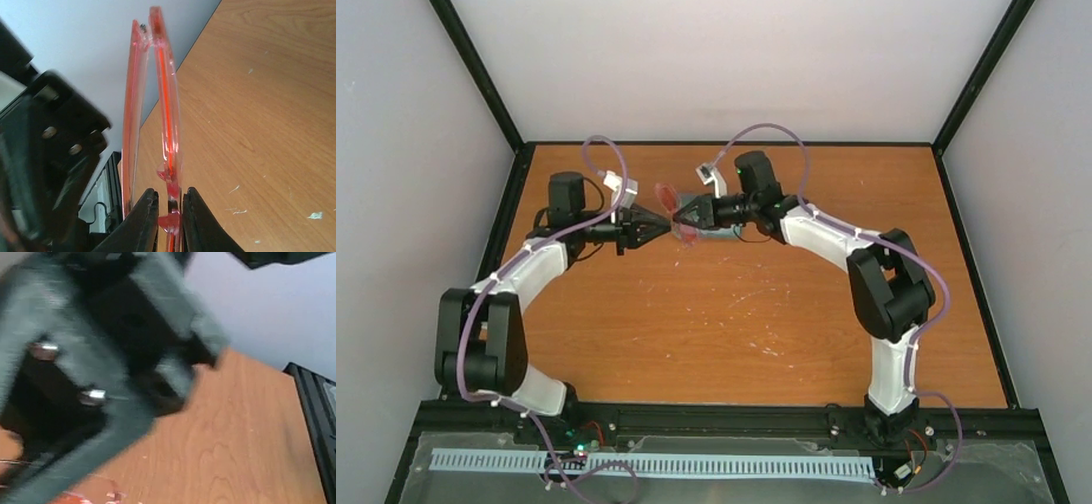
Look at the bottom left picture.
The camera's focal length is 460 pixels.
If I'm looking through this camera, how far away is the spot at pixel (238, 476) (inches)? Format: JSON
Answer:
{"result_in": 20.3}
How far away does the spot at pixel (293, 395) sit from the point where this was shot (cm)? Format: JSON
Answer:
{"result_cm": 75.9}
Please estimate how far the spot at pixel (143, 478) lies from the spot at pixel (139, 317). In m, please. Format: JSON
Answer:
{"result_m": 0.329}
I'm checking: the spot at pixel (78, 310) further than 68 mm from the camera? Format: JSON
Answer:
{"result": true}
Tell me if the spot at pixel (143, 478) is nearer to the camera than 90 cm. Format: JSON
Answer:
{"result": true}
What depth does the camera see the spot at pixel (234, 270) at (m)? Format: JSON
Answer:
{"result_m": 0.787}
